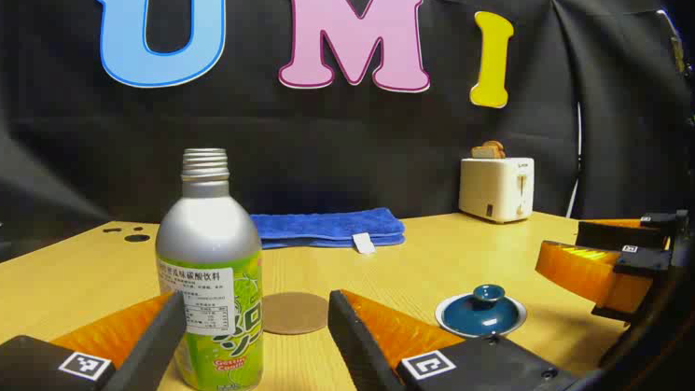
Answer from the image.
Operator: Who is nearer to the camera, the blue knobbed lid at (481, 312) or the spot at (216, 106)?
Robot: The blue knobbed lid at (481, 312)
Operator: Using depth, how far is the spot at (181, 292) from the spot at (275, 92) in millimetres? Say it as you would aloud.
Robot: Four hundred ninety-seven millimetres
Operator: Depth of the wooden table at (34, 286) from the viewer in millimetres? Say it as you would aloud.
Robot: Two hundred thirteen millimetres
